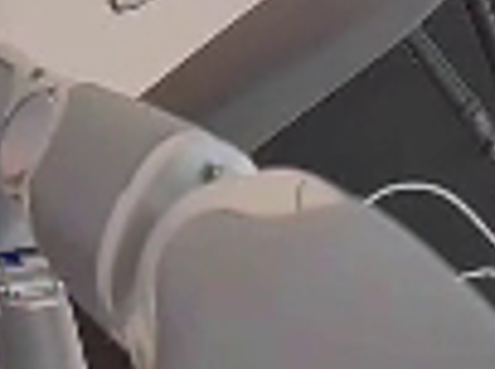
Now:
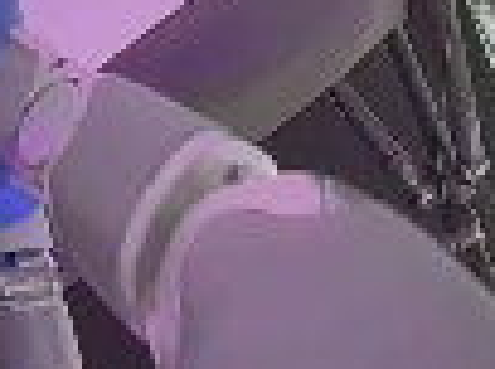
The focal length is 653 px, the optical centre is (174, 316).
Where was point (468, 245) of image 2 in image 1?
out of view
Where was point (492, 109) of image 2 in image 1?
out of view
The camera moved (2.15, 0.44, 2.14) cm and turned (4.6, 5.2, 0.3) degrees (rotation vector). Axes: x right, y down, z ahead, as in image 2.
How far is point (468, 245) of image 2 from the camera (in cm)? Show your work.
In image 1: out of view, so can't triangulate
Depth ≈ 64.8 cm
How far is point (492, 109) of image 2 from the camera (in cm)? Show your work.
In image 1: out of view, so can't triangulate
Depth ≈ 140.0 cm
